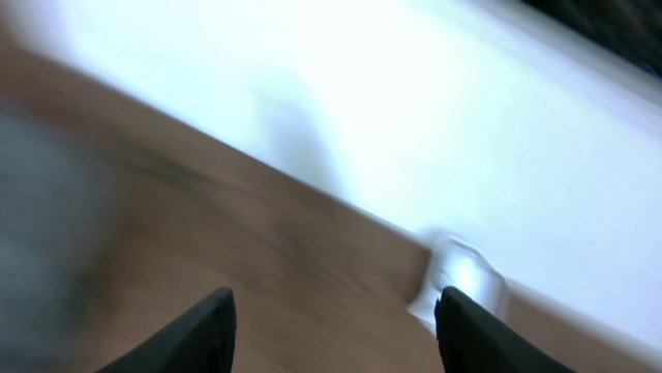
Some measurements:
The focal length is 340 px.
Taking depth into account, what's the distance between pixel (577,151) and pixel (371,114)? Measure in inches. 10.0
Work out how far pixel (402,67) is from the camera's viewpoint. Measure in inches. 15.2
Find the distance between pixel (302,89) and pixel (30,228). Measure in inches. 15.0
Tell me the distance from the camera to pixel (371,114). Measure in inches. 17.6
